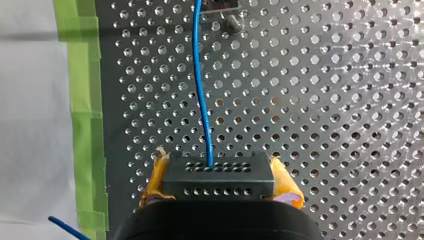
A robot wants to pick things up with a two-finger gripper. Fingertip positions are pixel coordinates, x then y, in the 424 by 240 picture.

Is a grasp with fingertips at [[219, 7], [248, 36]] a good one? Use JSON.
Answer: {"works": true}

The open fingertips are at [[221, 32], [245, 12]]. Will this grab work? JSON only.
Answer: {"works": true}

